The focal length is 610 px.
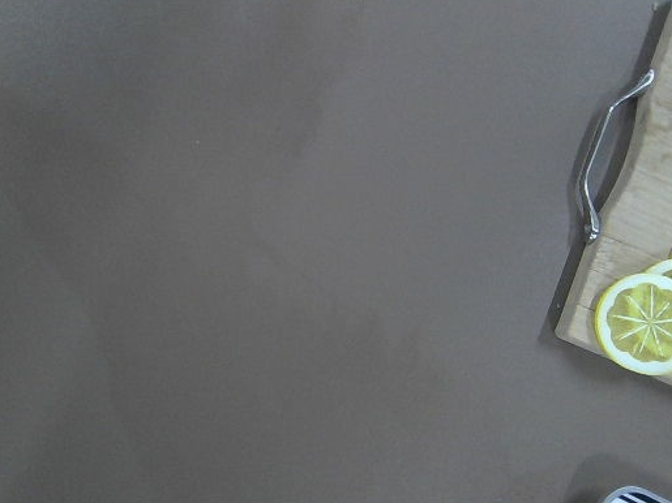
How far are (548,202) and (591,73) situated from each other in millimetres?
90

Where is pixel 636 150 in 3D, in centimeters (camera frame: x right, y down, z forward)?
(18.4, -6.2, 38.5)

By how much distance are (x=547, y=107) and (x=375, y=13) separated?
0.406 feet

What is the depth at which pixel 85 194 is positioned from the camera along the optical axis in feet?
1.177

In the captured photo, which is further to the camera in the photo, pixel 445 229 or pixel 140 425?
pixel 445 229

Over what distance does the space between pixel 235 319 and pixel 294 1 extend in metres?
0.204

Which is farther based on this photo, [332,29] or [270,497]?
[332,29]

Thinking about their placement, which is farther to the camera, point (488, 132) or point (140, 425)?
point (488, 132)

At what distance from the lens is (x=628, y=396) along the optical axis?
0.371m

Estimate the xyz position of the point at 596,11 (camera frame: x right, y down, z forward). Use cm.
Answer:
(16.8, -15.5, 40.7)

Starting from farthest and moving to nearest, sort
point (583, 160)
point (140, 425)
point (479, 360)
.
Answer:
1. point (583, 160)
2. point (479, 360)
3. point (140, 425)

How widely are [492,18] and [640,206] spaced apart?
0.149 meters

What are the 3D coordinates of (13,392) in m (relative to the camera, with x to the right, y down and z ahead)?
(-0.186, 0.081, 0.337)

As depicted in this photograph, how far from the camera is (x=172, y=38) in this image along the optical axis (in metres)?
0.378

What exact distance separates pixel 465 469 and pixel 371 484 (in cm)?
5.6

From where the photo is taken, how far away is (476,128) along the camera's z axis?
1.270 ft

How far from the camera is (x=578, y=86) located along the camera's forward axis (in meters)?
0.398

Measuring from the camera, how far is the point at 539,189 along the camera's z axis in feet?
1.263

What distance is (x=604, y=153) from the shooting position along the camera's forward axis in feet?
1.290

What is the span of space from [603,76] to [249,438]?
1.036ft

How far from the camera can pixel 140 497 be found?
0.335 m

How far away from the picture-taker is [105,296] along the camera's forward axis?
35.0cm

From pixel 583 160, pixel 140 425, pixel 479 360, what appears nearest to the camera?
pixel 140 425
